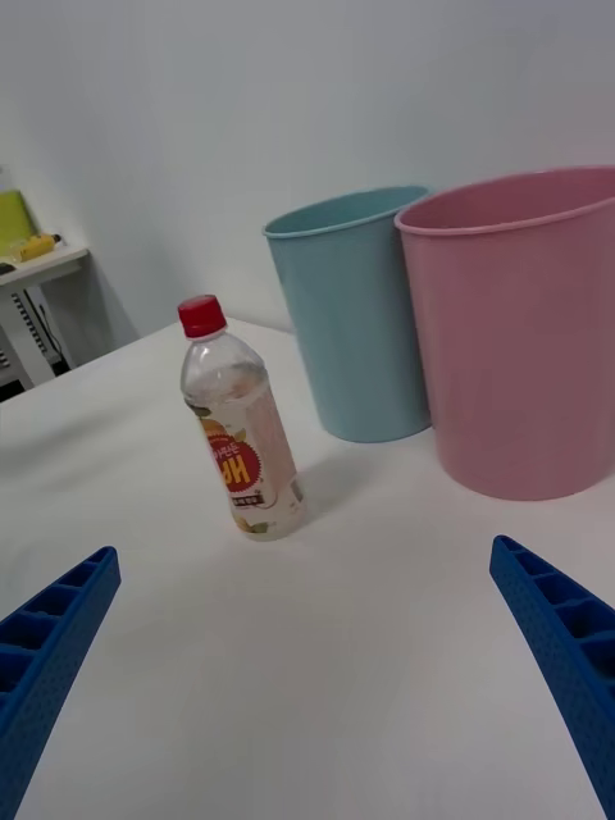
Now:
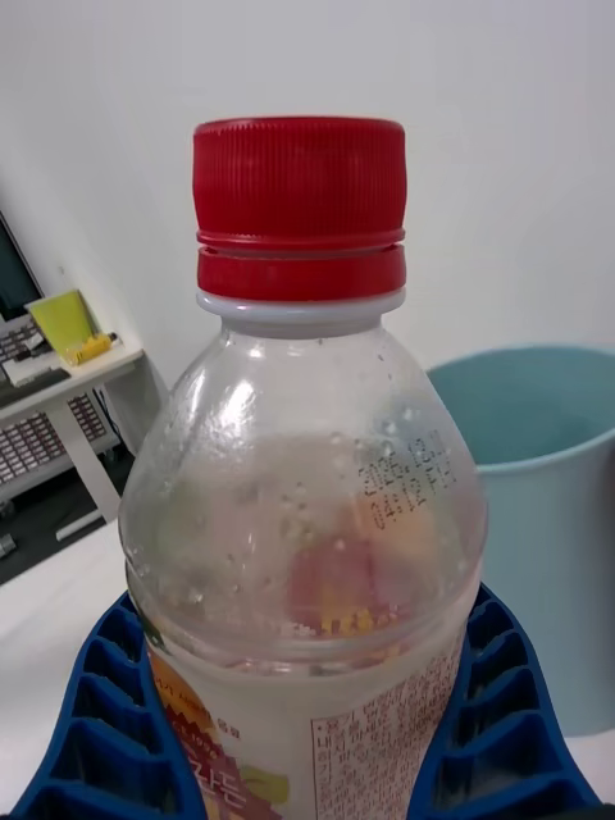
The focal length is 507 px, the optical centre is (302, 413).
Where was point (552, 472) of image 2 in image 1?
[359, 232]
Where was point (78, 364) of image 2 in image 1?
[22, 261]
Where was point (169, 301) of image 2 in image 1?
[115, 192]
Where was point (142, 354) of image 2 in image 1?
[87, 253]
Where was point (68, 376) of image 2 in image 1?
[12, 269]
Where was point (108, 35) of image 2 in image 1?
out of view
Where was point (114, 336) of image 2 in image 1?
[58, 237]
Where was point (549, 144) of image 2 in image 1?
[389, 37]
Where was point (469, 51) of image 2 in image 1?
out of view
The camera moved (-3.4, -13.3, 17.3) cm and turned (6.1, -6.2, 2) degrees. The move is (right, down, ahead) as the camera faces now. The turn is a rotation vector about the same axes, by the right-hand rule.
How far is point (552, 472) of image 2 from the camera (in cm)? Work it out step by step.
Match in image 1: (359, 232)
Lens distortion: small
With the camera's turn undone = (359, 232) rotated by (-6.1, 6.2, -2) degrees = (407, 286)
Shift in y = 286 - 472 = -186 px
Pixels from centre = 286 - 413 = -127 px
Depth = (focal length · move down - pixels from centre · move ahead) / shift = (507 · (-13.3) - (-127) · 17.3) / (-186) = (-6743.1 - (-2197.1)) / (-186) = -4546 / (-186) = 24.4 cm
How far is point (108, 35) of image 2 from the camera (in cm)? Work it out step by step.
Match in image 1: out of view, so can't triangulate
Estimated depth ≈ 73.1 cm
